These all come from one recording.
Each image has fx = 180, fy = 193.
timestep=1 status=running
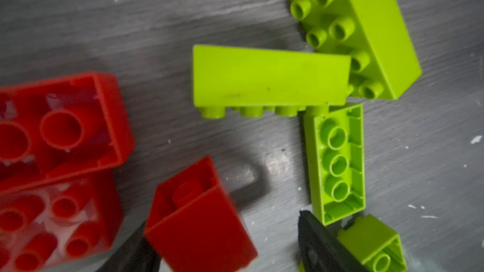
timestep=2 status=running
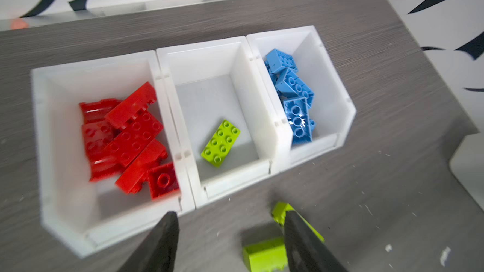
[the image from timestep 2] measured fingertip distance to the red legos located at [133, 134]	7 inches
